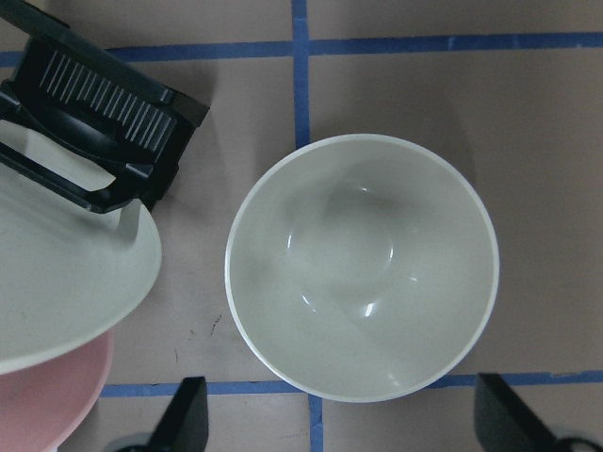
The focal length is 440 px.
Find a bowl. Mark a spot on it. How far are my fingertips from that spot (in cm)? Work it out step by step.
Where the fingertips would meet: at (337, 384), depth: about 16.0 cm
Bowl: at (361, 268), depth: about 31.1 cm
Ahead = object depth - fingertip depth = 31.1 - 16.0 = 15.1 cm
Right of the fingertips: about 2.8 cm
Down from the fingertips: about -2.8 cm
Total distance = sqrt(ahead^2 + right^2 + down^2) = sqrt(15.1^2 + 2.8^2 + (-2.8)^2) = 15.6 cm
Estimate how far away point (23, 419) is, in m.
0.28
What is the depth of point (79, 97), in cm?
28.1
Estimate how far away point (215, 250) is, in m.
0.31
